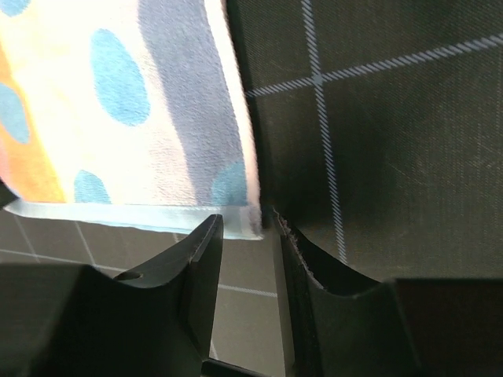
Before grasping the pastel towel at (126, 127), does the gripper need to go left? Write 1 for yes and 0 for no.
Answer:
1
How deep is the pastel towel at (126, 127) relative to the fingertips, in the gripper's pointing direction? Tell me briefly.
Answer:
Still 4.9 centimetres.
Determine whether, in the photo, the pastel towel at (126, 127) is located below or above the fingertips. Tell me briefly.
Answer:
The pastel towel at (126, 127) appears above the fingertips in the photo.
